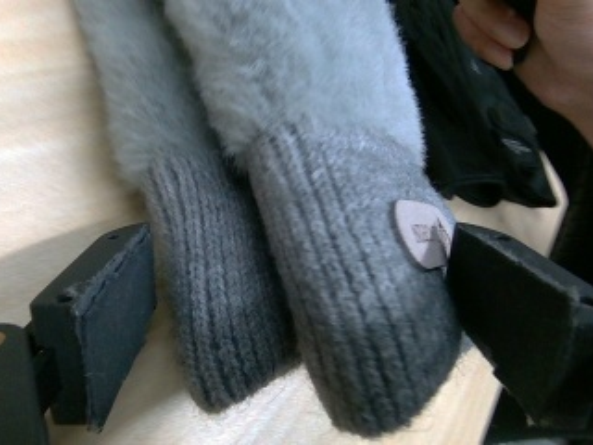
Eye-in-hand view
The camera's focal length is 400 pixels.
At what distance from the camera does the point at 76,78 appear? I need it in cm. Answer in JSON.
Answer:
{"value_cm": 11.9}
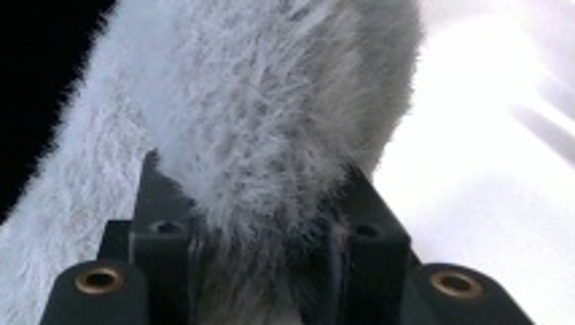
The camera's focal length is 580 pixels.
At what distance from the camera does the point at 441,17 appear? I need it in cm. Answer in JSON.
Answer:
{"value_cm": 26.2}
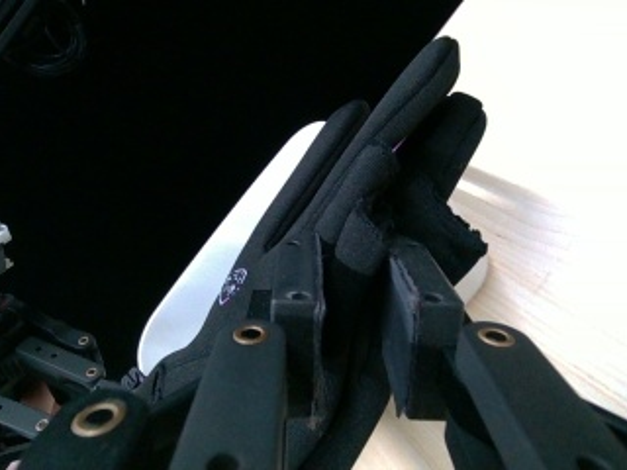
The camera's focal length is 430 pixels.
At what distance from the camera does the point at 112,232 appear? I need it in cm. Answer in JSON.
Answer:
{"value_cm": 95.1}
